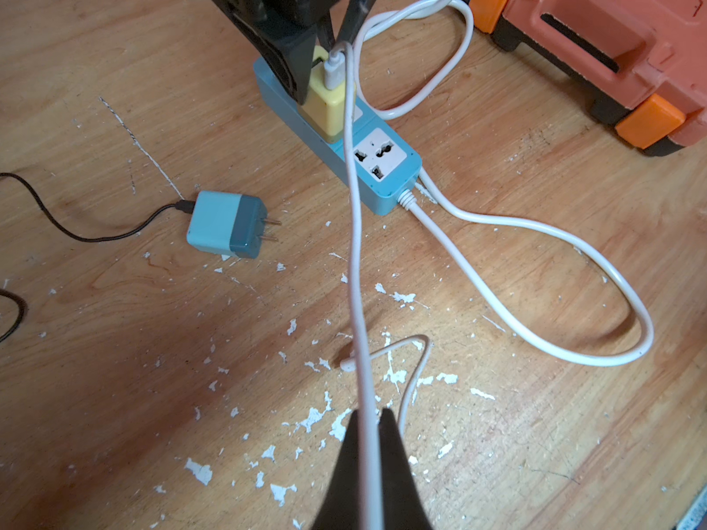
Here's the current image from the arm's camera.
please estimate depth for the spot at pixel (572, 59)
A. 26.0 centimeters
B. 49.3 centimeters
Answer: A.
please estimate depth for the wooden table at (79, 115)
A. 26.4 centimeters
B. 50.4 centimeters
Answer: A.
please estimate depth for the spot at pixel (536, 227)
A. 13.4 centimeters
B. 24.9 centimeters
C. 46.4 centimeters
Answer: B.
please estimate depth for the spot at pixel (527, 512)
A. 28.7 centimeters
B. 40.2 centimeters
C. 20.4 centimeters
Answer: C.
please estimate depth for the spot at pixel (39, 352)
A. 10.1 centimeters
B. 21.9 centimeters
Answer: B.
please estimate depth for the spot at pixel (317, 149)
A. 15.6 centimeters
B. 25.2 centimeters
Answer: B.
